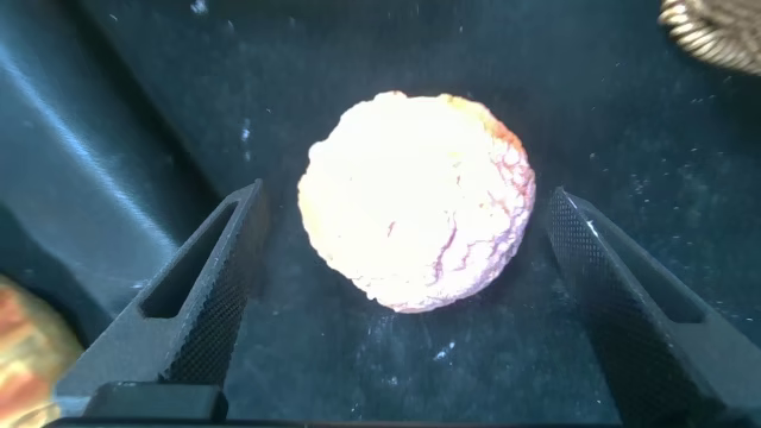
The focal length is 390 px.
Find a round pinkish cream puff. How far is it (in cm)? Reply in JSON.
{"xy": [415, 203], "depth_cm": 10.5}
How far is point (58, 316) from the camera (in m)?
0.175
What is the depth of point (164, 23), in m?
0.162
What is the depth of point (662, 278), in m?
0.088
